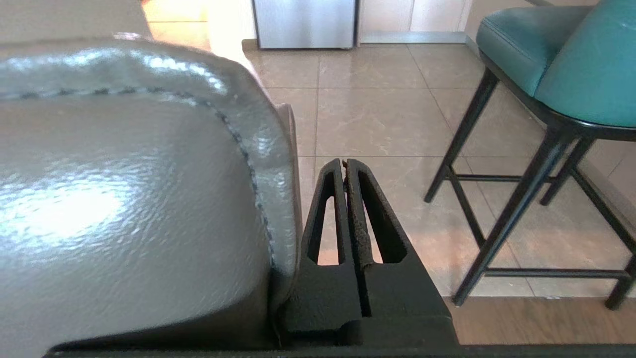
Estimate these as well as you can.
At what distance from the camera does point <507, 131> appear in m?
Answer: Seen from the camera, point <507, 131> lies at a depth of 1.45 m.
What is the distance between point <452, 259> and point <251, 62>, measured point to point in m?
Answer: Between point <452, 259> and point <251, 62>, the distance is 1.67 m.
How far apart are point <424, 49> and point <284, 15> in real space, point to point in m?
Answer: The Euclidean distance from point <424, 49> to point <284, 15> measures 0.95 m.
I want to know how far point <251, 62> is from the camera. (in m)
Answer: From the viewpoint of this photo, point <251, 62> is 2.02 m away.
